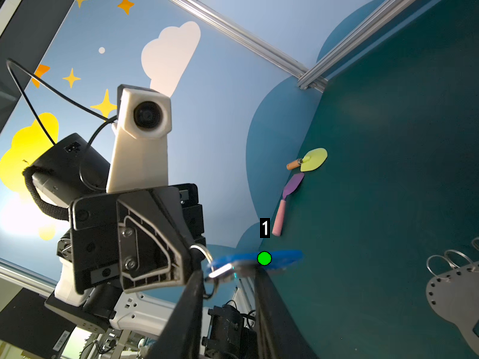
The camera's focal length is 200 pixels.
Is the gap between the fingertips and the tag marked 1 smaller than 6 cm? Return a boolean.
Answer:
True
